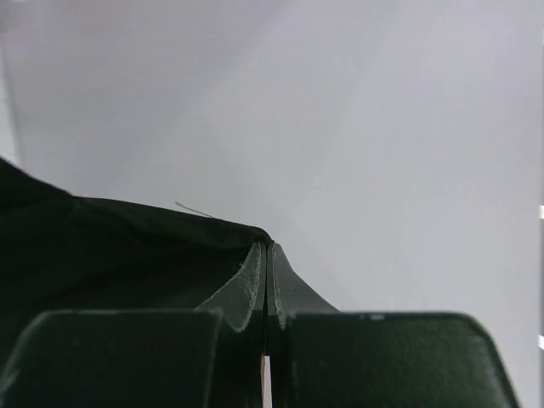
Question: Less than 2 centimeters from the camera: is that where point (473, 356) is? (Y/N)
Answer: N

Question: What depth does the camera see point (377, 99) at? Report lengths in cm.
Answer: Point (377, 99) sits about 54.5 centimeters away.

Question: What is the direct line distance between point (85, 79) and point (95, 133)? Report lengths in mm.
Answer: About 99 millimeters, straight-line.

